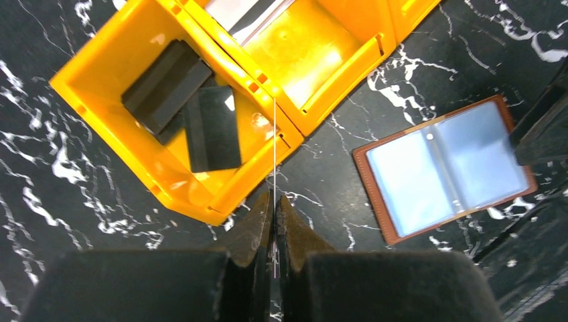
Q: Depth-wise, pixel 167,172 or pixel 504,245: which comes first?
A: Pixel 167,172
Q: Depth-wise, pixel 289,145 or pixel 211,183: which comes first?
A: Pixel 289,145
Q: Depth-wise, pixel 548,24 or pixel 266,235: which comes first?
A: Pixel 266,235
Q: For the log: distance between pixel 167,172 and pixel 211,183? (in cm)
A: 5.6 centimetres
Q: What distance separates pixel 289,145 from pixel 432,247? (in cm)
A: 18.6 centimetres
